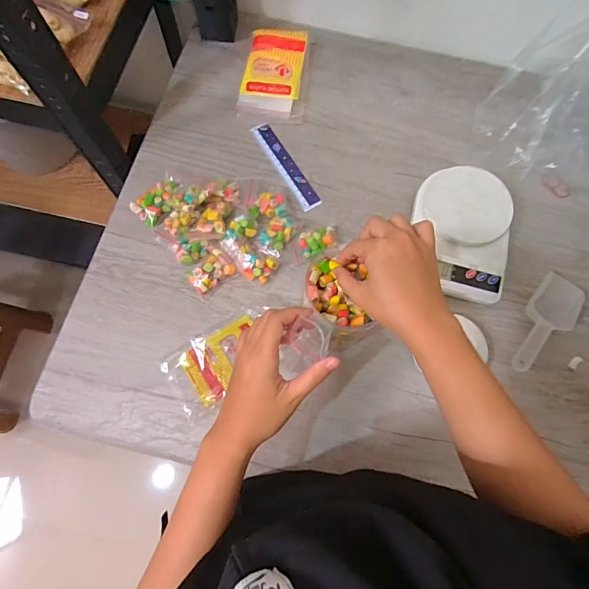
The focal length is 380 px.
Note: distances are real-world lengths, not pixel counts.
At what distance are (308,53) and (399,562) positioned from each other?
25.66 inches

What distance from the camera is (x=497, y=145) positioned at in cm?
55.7

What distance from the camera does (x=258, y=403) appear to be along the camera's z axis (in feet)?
1.028

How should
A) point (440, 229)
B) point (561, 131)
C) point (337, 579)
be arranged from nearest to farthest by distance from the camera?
point (337, 579), point (440, 229), point (561, 131)

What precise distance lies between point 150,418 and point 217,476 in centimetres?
17.5

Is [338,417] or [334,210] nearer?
[338,417]

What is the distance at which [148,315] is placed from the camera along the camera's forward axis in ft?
1.572

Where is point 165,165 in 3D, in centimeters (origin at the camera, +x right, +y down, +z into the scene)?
(-18.4, -18.4, 54.4)

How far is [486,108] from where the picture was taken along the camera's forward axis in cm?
57.4

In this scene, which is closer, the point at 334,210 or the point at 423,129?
the point at 334,210

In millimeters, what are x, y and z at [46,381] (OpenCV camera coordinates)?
(-292, 103, 452)

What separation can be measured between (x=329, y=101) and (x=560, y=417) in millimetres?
533

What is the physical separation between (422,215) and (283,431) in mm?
326

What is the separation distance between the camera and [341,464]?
43.8 cm

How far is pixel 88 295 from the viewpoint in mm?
489

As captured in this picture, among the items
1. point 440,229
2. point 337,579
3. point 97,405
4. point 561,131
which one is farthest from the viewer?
point 561,131

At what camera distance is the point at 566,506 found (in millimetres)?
268

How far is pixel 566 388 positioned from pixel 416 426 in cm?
19.8

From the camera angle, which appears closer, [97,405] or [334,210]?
[97,405]

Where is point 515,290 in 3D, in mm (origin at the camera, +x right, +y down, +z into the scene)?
(293, -6, 508)

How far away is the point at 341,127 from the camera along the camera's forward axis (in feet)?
1.891

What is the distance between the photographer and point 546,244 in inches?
21.05

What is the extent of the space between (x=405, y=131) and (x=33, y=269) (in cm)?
123.1
